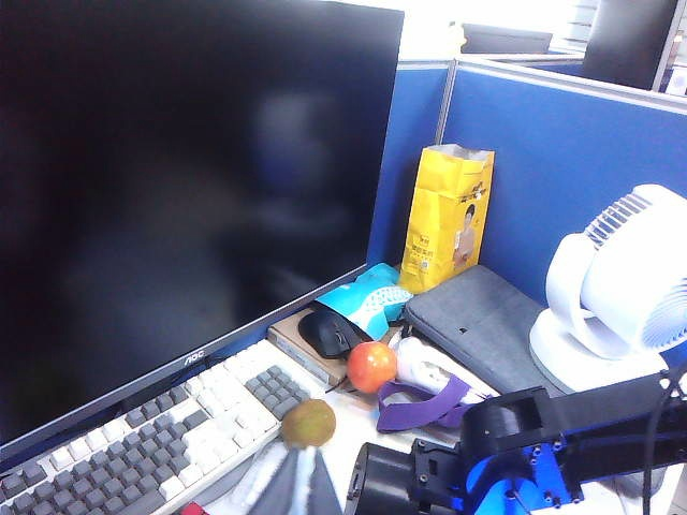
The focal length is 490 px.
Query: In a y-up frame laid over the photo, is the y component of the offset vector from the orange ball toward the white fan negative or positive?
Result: Positive.
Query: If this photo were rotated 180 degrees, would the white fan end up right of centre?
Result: No.
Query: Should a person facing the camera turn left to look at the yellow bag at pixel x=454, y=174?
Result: Yes.
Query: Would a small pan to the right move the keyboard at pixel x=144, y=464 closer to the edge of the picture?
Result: Yes.
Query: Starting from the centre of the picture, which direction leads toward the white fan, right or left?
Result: Right.
